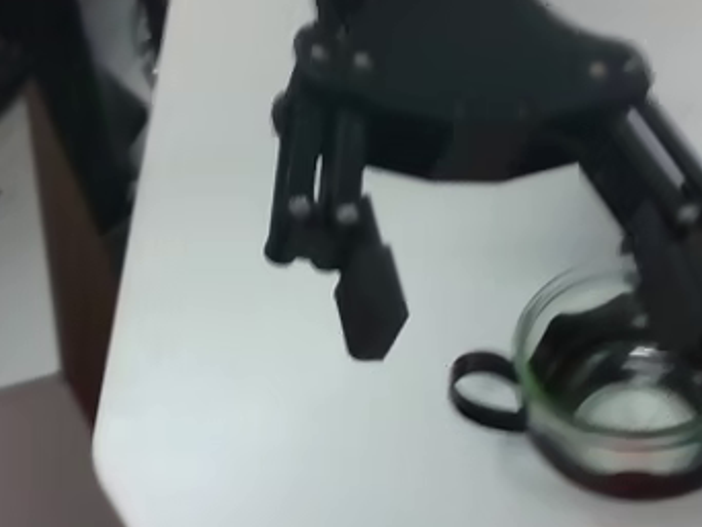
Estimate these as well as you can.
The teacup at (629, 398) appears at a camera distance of 0.425 meters.
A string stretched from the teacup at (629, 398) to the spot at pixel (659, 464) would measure 0.046 meters.
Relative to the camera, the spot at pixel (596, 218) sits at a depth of 0.490 meters.
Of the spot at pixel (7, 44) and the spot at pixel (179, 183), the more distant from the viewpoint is the spot at pixel (7, 44).
